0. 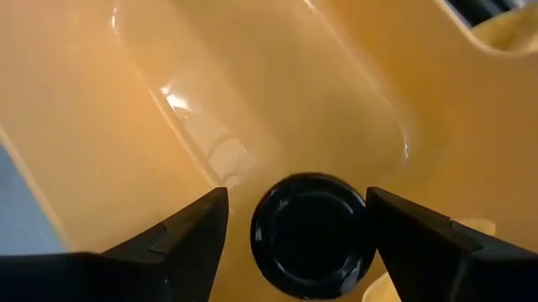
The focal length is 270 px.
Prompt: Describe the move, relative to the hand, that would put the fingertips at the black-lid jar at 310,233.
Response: 0.2 centimeters right, 0.6 centimeters down and 1.5 centimeters back

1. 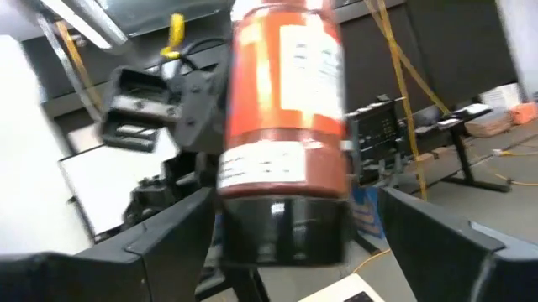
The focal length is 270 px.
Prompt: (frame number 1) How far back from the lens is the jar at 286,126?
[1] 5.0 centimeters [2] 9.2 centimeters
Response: [2]

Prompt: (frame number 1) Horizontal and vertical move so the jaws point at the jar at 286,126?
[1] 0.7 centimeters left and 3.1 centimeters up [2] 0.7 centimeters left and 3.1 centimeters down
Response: [1]

